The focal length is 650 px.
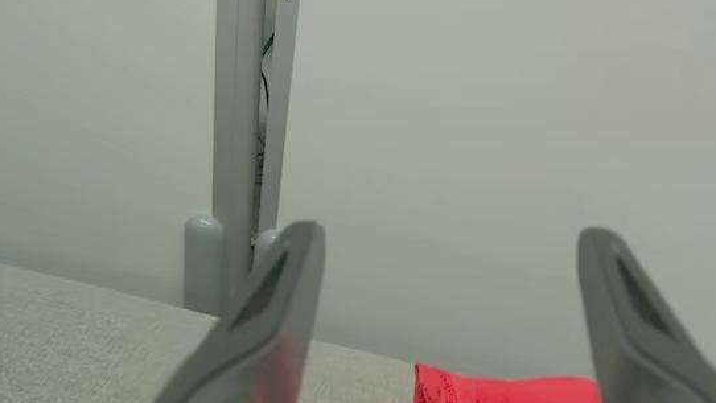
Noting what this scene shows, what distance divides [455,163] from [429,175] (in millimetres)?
27

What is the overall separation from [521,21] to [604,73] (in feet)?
0.263

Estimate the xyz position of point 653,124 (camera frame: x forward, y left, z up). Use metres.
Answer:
(0.517, -0.247, 0.065)

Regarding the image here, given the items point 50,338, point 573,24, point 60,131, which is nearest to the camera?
point 50,338

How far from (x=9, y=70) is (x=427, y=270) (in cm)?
42.5

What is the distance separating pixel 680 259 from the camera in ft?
1.870

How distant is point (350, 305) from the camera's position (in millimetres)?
693

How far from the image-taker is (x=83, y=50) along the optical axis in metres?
0.609

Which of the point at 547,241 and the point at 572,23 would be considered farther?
the point at 547,241

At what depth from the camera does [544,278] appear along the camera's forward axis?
617 millimetres

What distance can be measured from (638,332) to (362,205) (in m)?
0.550

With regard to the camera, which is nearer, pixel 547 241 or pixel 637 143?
pixel 637 143

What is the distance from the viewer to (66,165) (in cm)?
67.6

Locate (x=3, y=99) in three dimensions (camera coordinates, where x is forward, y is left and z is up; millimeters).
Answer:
(655, 326, 95)

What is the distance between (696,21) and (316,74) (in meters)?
0.313

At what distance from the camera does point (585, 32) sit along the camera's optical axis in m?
0.494

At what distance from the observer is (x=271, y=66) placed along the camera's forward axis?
58.0cm

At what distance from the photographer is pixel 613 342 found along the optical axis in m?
0.080

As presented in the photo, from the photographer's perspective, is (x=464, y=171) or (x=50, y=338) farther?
(x=464, y=171)

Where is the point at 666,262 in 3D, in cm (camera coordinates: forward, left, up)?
(57.3, -28.8, -5.6)

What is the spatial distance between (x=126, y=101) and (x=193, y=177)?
3.55 inches

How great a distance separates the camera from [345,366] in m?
0.368

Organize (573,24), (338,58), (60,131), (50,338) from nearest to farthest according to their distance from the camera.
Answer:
(50,338) → (573,24) → (338,58) → (60,131)
